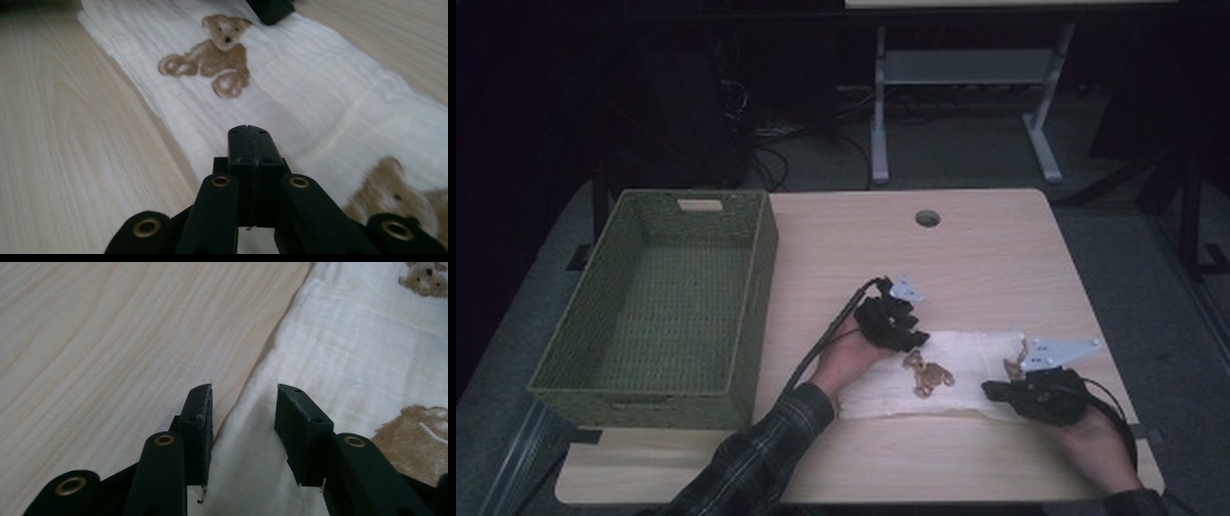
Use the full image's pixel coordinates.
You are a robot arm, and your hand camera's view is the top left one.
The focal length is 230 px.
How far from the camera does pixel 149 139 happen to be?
143mm

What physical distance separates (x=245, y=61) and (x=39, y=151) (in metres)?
0.15

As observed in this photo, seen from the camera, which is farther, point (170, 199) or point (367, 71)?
point (367, 71)

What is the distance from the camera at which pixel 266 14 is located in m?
0.17

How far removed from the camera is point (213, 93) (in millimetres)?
155

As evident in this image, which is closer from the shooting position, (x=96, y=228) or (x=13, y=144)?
(x=96, y=228)

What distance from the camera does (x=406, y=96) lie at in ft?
0.45

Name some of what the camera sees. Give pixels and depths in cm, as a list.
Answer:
- cloth [317,90]: 14.7 cm

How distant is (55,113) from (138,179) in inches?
3.36

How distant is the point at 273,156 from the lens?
0.261ft

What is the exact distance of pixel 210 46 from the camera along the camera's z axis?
17.6 centimetres

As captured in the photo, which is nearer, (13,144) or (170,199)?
(170,199)

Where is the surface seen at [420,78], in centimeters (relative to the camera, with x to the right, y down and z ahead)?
(12.5, -3.1, 14.3)

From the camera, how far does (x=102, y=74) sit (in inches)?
6.86

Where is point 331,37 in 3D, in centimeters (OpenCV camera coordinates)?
(7.9, -6.6, 16.7)

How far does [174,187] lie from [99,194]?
0.04m

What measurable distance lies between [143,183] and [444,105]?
18.0cm

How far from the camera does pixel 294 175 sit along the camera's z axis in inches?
2.93
